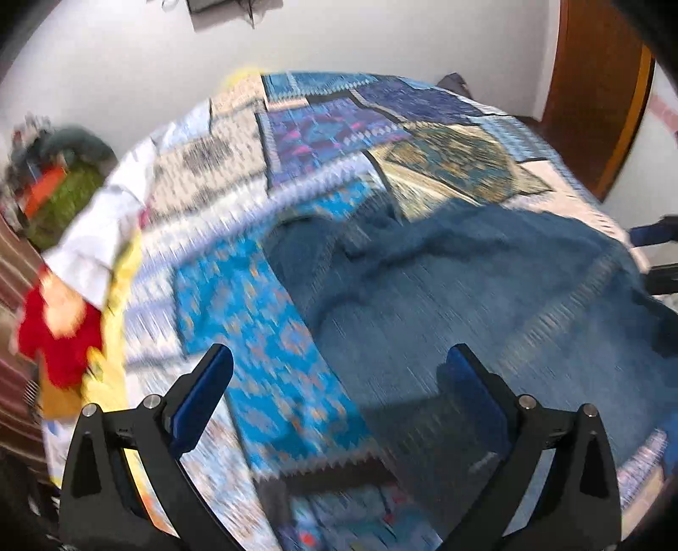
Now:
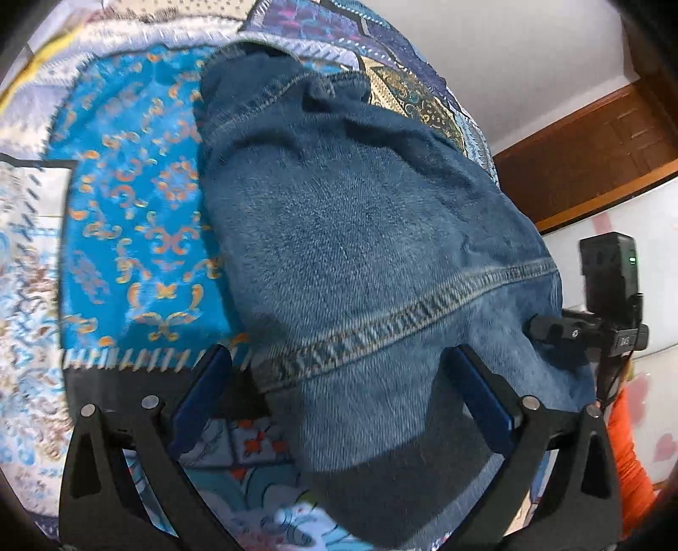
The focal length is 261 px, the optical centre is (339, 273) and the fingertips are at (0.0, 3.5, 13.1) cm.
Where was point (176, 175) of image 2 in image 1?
[293, 335]
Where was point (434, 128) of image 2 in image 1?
[466, 172]
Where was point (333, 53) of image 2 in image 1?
[348, 170]
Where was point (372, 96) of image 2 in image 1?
[397, 193]
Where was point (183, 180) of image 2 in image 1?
[300, 337]
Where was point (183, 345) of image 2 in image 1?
[343, 447]
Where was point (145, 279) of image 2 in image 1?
[302, 411]
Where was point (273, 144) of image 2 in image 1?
[342, 303]
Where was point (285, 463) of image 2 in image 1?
[420, 507]
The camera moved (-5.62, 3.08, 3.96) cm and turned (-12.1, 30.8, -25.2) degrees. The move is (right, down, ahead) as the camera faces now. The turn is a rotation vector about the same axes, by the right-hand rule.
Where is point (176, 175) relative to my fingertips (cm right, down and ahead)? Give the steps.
Match in image 1: (293, 335)
Lens distortion: too large to triangulate
Depth by eye ≈ 14.7 cm
Right of the camera ≈ -11.3 cm
Down from the camera ≈ -6.8 cm
Offset = (right, down, depth) - fingertips = (-11.3, -6.8, 14.7) - (0.0, 3.5, 13.1) = (-11.3, -10.3, 1.6) cm
Between the fingers? no
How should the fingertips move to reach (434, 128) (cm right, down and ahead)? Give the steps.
Match in image 1: (466, 172)
Lens distortion: too large to triangulate
Depth by eye ≈ 25.0 cm
Right of the camera ≈ 10.9 cm
Down from the camera ≈ -16.5 cm
Offset = (right, down, depth) - fingertips = (10.9, -16.5, 25.0) - (0.0, 3.5, 13.1) = (10.9, -20.0, 11.9) cm
Between the fingers? no
